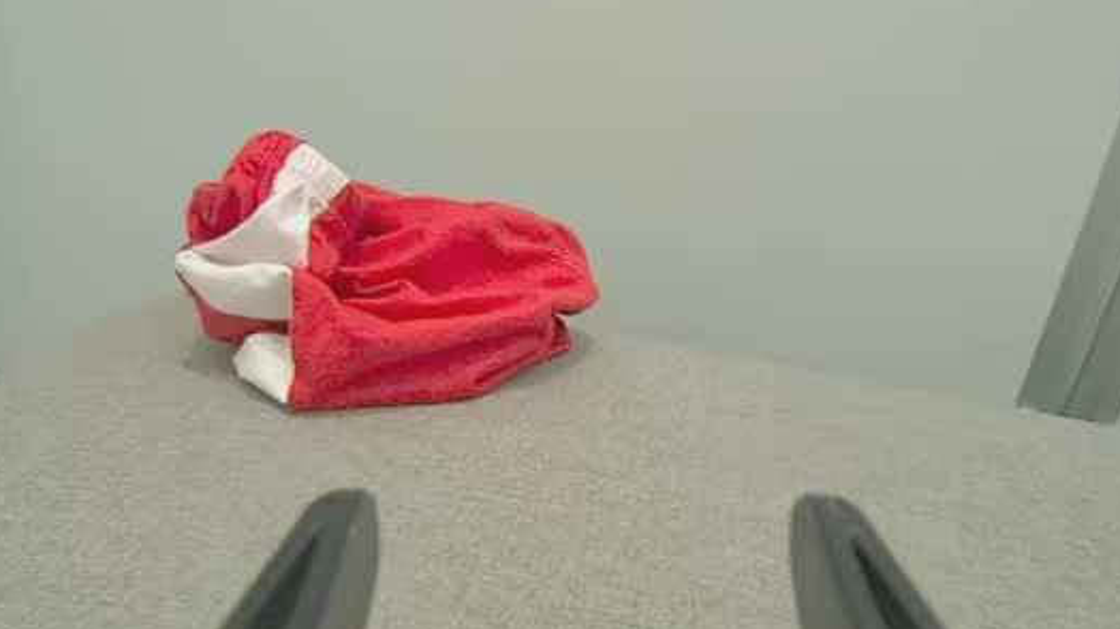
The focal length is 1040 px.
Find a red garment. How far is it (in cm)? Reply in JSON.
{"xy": [385, 298], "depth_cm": 41.2}
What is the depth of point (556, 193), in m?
0.772
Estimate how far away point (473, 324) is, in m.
0.400
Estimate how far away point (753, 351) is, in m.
0.798
